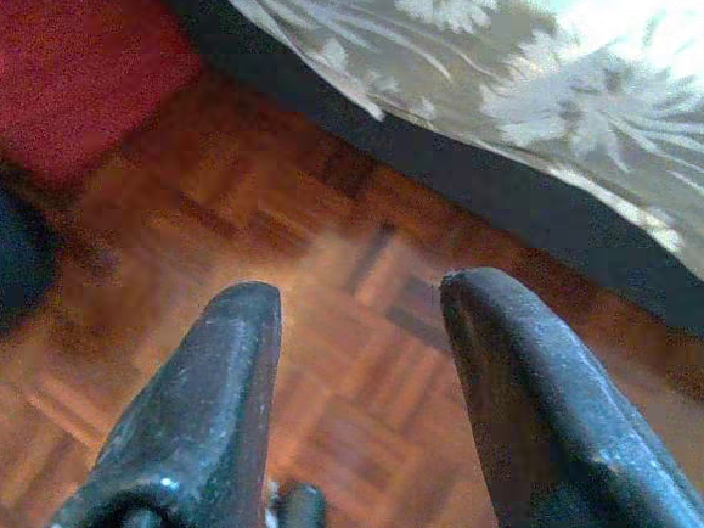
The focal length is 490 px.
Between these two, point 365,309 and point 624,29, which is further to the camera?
point 365,309

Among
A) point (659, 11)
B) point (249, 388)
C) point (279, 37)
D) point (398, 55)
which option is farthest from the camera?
point (279, 37)

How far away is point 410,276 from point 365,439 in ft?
0.756

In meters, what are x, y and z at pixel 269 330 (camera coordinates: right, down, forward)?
(-0.014, 0.011, 0.082)

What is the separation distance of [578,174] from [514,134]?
6.7 centimetres

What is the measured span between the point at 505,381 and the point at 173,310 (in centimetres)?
70.5

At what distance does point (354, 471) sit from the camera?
2.129ft

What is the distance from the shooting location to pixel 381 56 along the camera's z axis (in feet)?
1.370

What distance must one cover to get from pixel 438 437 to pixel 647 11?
53.5cm

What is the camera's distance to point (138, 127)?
2.503ft

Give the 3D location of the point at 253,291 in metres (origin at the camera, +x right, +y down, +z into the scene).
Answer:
(-0.018, 0.005, 0.086)

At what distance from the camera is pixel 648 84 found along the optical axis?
30.6 centimetres

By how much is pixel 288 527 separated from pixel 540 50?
59.6 centimetres

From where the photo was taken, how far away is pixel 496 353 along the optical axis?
0.074 m

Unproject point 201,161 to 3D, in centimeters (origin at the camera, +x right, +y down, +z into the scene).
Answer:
(-23.6, -16.1, 75.4)

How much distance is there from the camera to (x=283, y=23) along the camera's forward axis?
45.2cm

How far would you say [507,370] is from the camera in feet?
0.230

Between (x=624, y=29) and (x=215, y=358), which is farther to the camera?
(x=624, y=29)

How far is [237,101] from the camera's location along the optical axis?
761 mm

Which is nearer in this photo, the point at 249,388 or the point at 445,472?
the point at 249,388

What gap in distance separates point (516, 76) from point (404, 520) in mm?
557

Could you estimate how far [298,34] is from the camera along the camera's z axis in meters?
0.453

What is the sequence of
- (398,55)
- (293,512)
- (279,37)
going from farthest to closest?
(293,512)
(279,37)
(398,55)
